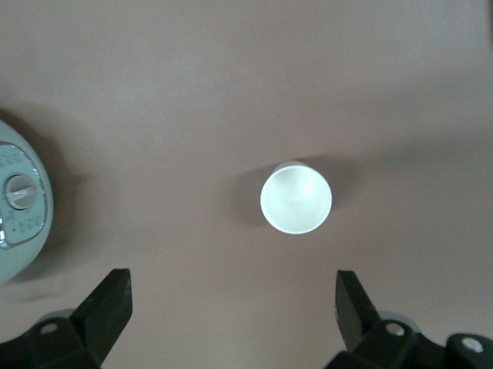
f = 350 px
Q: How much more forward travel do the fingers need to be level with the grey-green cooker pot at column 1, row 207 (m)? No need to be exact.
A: About 0.20 meters.
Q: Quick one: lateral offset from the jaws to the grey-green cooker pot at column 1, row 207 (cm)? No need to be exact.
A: Left: 26 centimeters.
